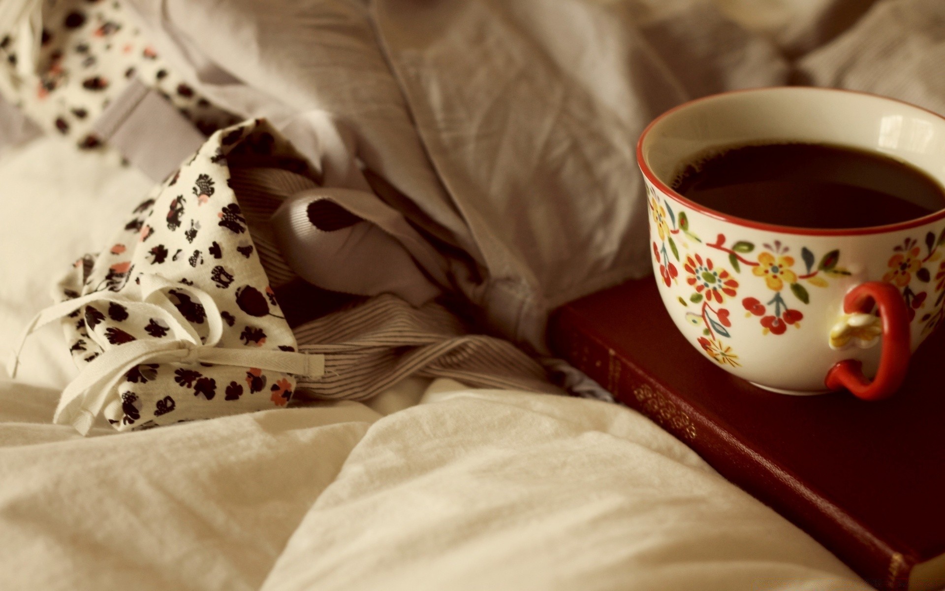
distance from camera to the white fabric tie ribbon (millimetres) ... 390
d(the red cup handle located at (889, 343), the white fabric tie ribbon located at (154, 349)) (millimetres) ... 256
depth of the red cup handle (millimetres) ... 350
